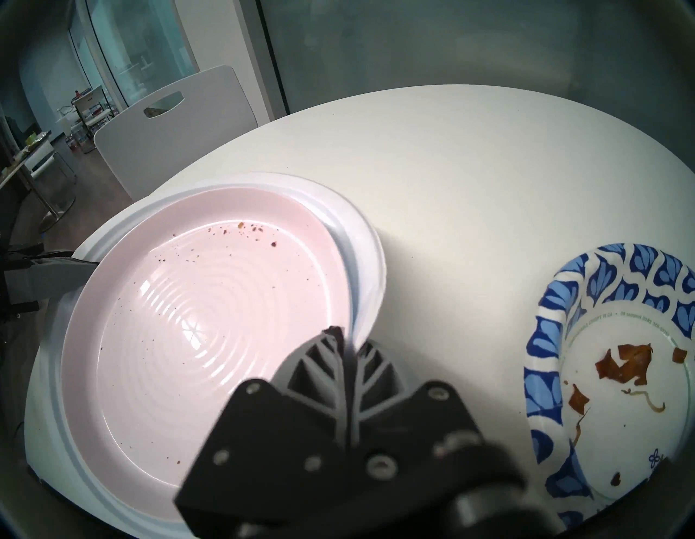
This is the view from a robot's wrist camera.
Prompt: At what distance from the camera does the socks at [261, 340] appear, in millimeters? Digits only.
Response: no socks in view

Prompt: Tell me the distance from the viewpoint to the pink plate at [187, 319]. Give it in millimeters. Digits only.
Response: 156

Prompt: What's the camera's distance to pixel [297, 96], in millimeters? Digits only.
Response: 912

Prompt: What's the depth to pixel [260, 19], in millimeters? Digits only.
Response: 724

